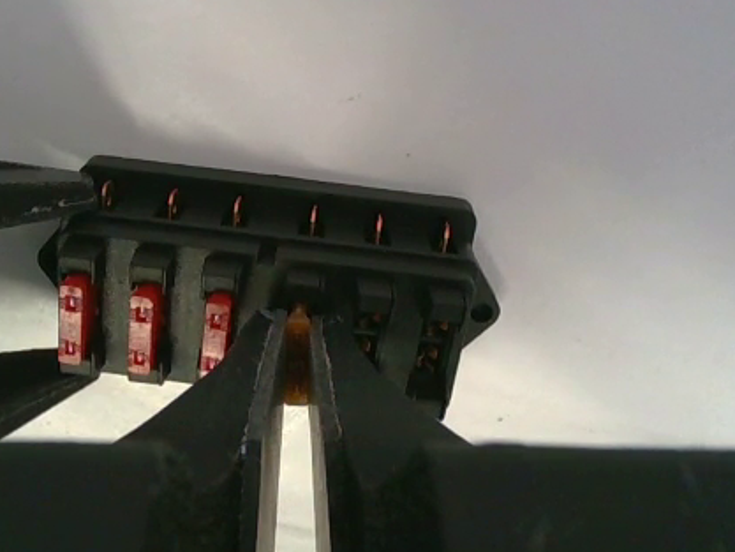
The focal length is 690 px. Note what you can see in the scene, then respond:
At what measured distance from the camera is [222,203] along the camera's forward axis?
15.9 centimetres

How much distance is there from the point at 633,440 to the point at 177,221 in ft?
0.453

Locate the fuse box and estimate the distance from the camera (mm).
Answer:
(270, 238), 153 mm

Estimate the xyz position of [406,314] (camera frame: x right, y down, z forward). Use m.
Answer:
(0.008, 0.008, 0.155)

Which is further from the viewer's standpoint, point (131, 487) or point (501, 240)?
point (501, 240)

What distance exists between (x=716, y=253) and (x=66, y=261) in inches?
6.01

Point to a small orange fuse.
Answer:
(300, 350)

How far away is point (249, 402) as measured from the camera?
9.4 cm

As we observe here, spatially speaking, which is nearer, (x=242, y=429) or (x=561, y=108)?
(x=242, y=429)

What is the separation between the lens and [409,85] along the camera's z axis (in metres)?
0.156

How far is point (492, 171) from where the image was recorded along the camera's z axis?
0.165m

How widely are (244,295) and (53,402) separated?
0.051m

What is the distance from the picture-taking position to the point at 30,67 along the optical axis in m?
0.152

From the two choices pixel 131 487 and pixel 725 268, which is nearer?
pixel 131 487

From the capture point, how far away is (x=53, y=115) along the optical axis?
0.157 meters

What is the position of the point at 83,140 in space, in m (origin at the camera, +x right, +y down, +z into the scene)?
(-0.068, -0.033, 0.160)

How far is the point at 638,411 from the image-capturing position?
196 millimetres

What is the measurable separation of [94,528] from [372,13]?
13.4 cm

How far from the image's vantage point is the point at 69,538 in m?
0.033
